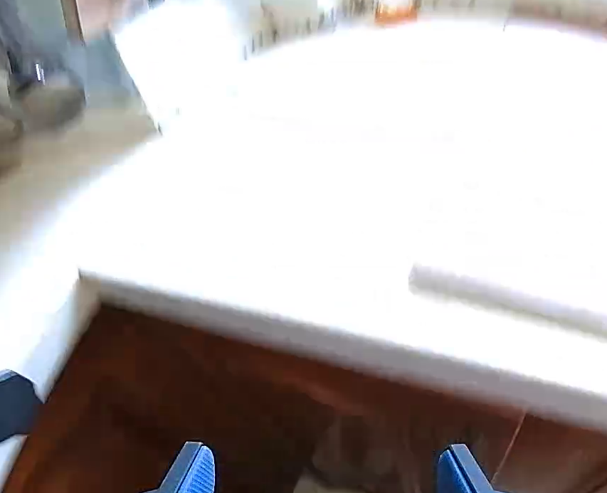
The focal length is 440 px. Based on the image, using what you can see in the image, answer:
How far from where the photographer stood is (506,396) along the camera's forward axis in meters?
0.221

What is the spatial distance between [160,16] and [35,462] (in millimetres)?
535

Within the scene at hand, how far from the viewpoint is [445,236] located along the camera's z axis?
26.2 cm

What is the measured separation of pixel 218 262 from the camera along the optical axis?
12.01 inches

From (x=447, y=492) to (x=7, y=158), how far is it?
2.668 ft

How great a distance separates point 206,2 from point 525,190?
0.502 m

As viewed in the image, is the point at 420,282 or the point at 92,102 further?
the point at 92,102

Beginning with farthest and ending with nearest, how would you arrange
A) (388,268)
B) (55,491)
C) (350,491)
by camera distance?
1. (350,491)
2. (55,491)
3. (388,268)

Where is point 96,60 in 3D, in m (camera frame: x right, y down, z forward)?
(-0.241, -0.234, 0.455)

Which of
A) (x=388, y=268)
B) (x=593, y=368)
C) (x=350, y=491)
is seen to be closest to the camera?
(x=593, y=368)

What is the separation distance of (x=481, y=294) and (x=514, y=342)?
1.34 inches

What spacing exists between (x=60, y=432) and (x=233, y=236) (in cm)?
29.6

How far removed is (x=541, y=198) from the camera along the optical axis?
262 mm

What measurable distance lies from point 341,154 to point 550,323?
0.663ft

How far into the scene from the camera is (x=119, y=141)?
1.632 ft

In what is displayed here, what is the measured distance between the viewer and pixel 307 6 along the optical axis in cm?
60.6

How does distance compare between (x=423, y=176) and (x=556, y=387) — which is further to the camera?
(x=423, y=176)

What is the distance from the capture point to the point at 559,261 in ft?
0.757

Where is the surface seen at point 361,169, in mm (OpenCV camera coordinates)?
(42, -58, 327)

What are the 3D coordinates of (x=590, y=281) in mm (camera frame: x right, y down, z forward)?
(165, 12, 218)

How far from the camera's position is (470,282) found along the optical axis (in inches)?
9.40

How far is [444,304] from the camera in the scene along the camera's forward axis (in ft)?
0.784

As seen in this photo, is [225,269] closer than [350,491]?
Yes
